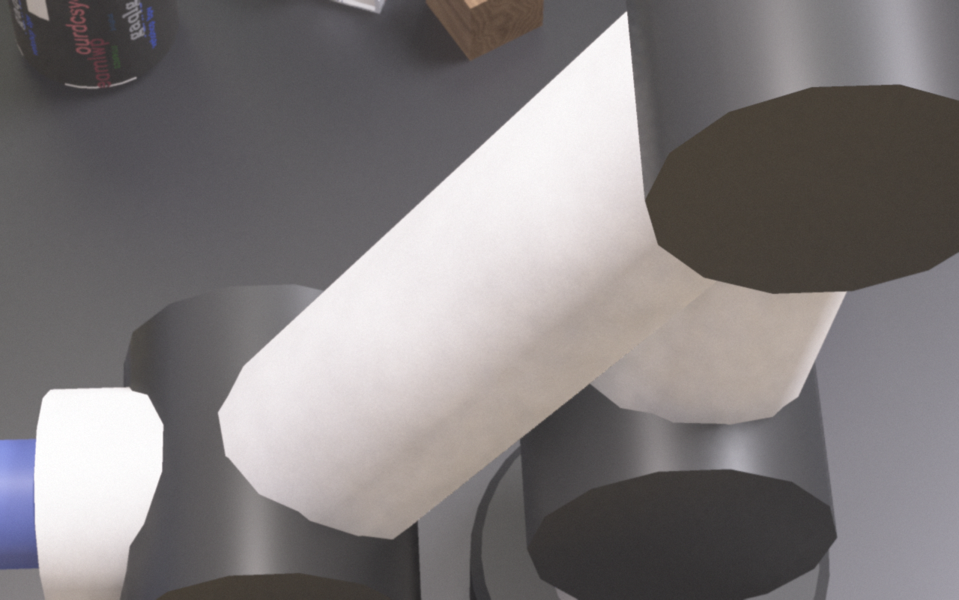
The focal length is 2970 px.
**Question:** which of pixel x=540, y=22 and pixel x=483, y=593 does the camera see from farther away
**Answer:** pixel x=540, y=22

**Question:** Say how far pixel x=662, y=502 is from pixel x=358, y=485. Measure in cm.
**Answer:** 9.1

**Question:** Which of pixel x=358, y=485 and pixel x=281, y=49 is at the front, depth-wise?
**Answer:** pixel x=358, y=485

**Question:** dist pixel x=27, y=430 to pixel x=281, y=49, in cm?
**Answer:** 19.4

**Question:** What's the depth to pixel x=662, y=502, in cm?
**Answer:** 88.1

**Question:** Could you tell me how far apart pixel x=540, y=22 and pixel x=483, y=593 really are, in cm?
**Answer:** 27.0

**Question:** So how far away from us is pixel x=27, y=430 in this picture, in cm?
**Answer:** 108.4

